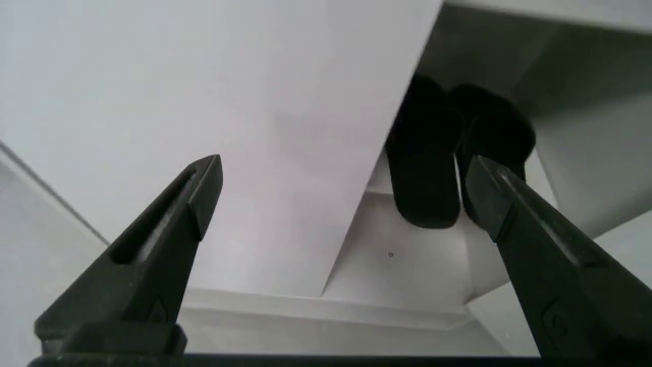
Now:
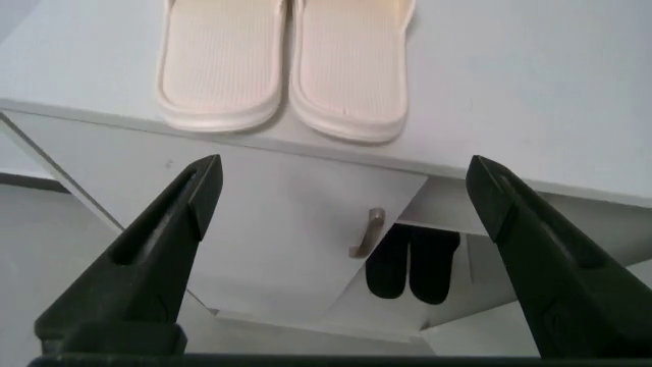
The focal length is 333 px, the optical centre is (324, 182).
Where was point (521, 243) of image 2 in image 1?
on the gripper
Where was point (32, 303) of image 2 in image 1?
out of view
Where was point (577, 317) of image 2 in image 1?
on the gripper
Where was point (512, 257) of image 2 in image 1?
on the gripper
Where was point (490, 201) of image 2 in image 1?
on the gripper
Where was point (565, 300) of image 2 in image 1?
on the gripper
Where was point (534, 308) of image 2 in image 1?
on the gripper
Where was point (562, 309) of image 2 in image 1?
on the gripper
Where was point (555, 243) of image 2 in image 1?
on the gripper
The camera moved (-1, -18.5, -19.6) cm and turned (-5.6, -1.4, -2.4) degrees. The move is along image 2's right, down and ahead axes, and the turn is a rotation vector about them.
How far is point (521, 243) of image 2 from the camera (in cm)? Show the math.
Same point in image 1: it moves with the camera, so can't triangulate
Depth by eye ≈ 9.5 cm
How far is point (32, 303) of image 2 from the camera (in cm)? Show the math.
Same point in image 1: out of view, so can't triangulate
Depth by eye ≈ 80.8 cm
